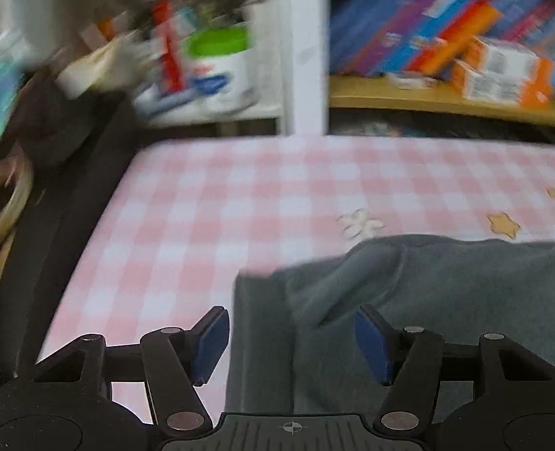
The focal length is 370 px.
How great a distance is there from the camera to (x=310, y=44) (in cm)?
33.2

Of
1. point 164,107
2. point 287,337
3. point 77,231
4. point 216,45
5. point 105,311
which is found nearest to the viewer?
point 287,337

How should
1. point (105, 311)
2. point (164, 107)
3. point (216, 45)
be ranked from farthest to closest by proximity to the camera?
point (164, 107), point (216, 45), point (105, 311)

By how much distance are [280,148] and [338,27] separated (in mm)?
163

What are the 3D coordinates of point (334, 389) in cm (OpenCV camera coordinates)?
(2.9, 8.5, 17.7)

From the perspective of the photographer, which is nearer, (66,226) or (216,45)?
(66,226)

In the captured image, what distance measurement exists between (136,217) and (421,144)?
1.016ft

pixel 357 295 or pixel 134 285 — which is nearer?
pixel 357 295

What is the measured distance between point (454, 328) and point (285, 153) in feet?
0.82

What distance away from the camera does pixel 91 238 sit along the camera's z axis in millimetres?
304

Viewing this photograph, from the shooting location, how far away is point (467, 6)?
357mm

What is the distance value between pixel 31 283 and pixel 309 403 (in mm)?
224

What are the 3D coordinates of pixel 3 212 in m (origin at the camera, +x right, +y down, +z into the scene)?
(-0.246, -0.012, 0.265)

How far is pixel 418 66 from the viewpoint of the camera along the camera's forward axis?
416 mm

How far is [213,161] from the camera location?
0.38 m

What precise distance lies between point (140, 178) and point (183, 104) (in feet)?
0.50

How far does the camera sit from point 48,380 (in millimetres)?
72

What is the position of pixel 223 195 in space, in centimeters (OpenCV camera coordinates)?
(-4.9, -2.7, 33.5)

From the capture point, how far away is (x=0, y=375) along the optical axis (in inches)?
8.58

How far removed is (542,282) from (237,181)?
27.7 cm

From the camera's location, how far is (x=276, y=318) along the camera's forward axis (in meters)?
0.21

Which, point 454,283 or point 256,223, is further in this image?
point 256,223

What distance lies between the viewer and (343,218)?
306 mm
